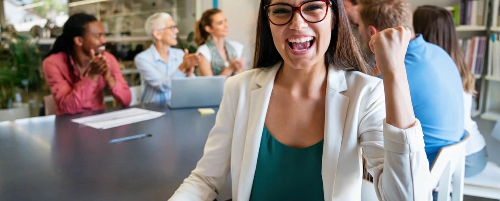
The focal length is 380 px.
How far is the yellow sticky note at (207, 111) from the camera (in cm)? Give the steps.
Endpoints: (198, 111), (215, 111)
Real size: about 10.6 cm
Size in pixels = 215 - 198 = 17 px
Depth = focal length * real size / size in pixels = 380 * 10.6 / 17 = 236.9 cm
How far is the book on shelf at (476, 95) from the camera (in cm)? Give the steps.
Endpoints: (479, 78), (474, 116)
Real size: about 38.9 cm
Size in pixels = sqrt((479 - 474)^2 + (116 - 78)^2) = 38 px
Depth = focal length * real size / size in pixels = 380 * 38.9 / 38 = 389.0 cm
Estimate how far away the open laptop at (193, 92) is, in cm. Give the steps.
Endpoints: (171, 93), (223, 91)
Real size: about 33.8 cm
Size in pixels = sqrt((223 - 171)^2 + (93 - 91)^2) = 52 px
Depth = focal length * real size / size in pixels = 380 * 33.8 / 52 = 247.0 cm
